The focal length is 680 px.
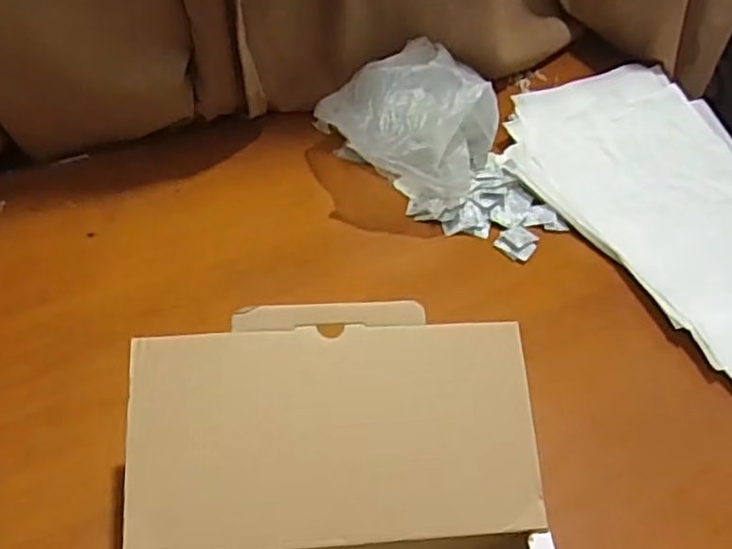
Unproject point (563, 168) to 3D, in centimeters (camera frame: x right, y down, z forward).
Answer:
(22.7, -12.2, 78.4)

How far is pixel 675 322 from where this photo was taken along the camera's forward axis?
0.66 meters

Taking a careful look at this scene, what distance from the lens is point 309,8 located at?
0.72m

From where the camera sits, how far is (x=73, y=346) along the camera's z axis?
0.62 m

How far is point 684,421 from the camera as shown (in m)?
0.62

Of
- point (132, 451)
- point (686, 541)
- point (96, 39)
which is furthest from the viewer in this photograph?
point (96, 39)

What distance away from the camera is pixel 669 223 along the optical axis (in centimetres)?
75.3

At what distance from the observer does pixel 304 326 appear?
0.48m

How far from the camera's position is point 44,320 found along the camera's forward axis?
0.62 m

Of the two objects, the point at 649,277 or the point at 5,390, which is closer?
the point at 5,390

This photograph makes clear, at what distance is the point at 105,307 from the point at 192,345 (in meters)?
0.22

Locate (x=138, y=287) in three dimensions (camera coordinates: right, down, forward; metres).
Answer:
(-0.224, 0.013, 0.664)

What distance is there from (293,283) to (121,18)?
11.71 inches

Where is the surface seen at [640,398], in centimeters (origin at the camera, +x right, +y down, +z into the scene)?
(25.4, 11.5, 63.2)

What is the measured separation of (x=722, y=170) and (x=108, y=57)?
26.96 inches

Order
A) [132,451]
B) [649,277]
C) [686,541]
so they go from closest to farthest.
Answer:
[132,451]
[686,541]
[649,277]

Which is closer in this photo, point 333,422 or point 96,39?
point 333,422

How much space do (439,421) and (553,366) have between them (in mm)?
223

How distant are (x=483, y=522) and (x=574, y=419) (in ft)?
0.70

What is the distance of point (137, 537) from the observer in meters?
0.43

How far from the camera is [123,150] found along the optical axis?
76.8cm

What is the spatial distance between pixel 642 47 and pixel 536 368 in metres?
0.47
